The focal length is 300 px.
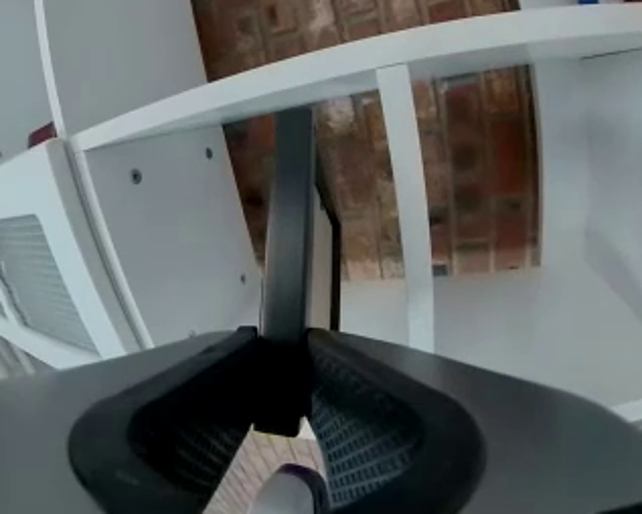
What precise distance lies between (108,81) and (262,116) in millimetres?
259

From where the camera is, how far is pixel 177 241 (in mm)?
306

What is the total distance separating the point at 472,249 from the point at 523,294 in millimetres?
144

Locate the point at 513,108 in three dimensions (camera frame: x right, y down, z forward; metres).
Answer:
(0.275, -0.189, 0.362)

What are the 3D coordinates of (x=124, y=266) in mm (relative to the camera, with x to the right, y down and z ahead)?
(-170, 15, 240)

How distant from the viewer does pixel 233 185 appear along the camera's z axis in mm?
415

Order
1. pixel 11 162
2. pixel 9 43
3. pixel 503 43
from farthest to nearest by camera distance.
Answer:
pixel 9 43 → pixel 11 162 → pixel 503 43

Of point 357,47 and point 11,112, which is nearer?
point 357,47

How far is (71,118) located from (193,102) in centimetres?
14.0

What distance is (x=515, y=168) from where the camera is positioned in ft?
1.321

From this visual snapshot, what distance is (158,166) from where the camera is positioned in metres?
0.274

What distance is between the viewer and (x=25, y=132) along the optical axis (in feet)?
1.124

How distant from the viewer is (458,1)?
12.05 inches

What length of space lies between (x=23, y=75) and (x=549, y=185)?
81.8 centimetres

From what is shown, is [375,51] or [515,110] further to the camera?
[515,110]

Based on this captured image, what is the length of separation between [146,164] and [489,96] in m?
0.439

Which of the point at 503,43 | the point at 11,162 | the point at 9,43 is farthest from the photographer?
the point at 9,43

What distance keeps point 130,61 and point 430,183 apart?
0.428 meters

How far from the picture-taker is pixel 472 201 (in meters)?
0.440

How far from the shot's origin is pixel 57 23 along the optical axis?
0.494ft

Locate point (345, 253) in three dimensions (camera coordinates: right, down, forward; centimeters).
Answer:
(4.1, -0.4, 52.8)

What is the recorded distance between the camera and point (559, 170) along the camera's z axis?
31.9 centimetres

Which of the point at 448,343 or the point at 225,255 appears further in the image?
the point at 225,255
